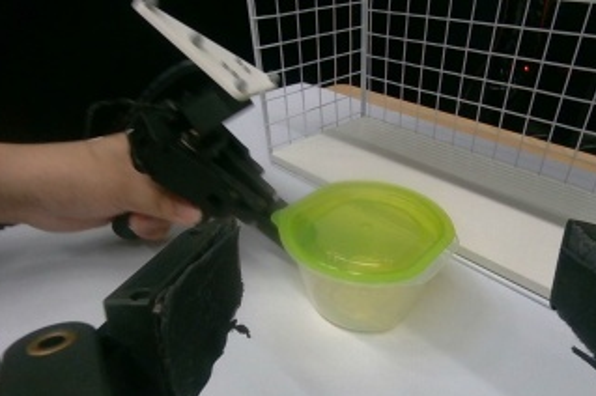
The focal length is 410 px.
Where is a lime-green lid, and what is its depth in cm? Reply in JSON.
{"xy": [367, 253], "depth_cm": 26.8}
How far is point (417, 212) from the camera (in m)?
0.28
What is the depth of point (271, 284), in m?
0.30
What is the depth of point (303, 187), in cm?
41.4
